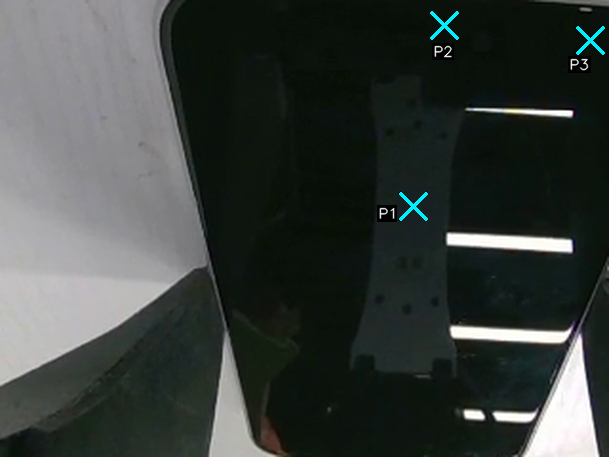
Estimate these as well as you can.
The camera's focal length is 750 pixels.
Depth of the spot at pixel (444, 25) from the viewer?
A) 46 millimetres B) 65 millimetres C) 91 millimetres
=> C) 91 millimetres
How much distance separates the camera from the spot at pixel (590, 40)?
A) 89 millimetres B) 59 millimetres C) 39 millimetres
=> A) 89 millimetres
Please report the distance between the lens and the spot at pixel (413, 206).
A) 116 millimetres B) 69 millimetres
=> A) 116 millimetres
